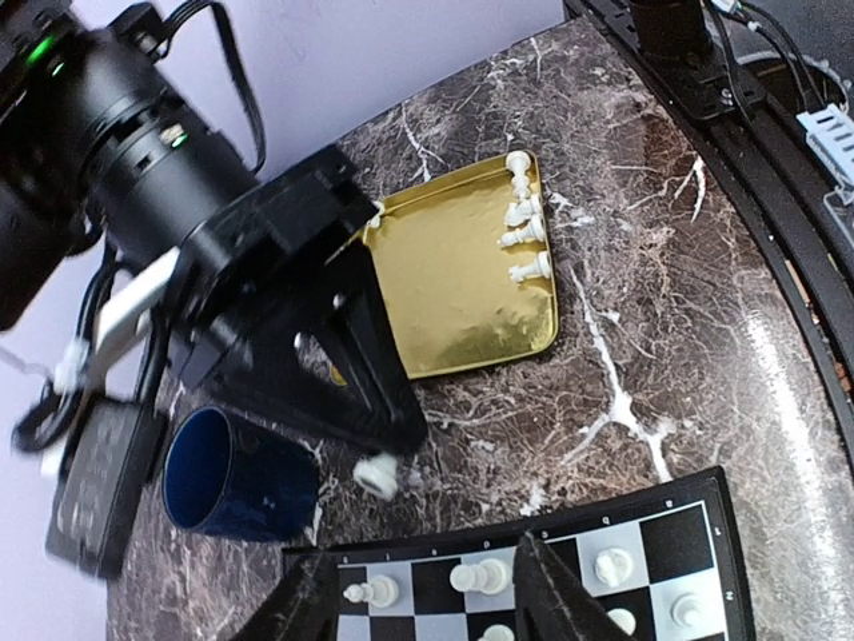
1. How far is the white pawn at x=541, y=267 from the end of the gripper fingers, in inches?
8.6 in
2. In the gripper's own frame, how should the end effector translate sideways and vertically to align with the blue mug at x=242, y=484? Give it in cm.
left by 10.8 cm; down by 10.5 cm
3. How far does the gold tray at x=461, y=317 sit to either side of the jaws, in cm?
right by 2.7 cm
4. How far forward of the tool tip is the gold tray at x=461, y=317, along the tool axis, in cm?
22.5 cm
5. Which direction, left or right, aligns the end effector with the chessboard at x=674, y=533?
right
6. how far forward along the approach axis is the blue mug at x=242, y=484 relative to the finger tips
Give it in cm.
12.8 cm
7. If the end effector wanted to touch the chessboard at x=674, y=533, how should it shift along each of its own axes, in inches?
right by 4.6 in; down by 2.8 in; forward by 2.2 in
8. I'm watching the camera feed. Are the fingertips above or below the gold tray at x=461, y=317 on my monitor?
below
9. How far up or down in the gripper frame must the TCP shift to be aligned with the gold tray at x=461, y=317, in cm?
down by 3.7 cm
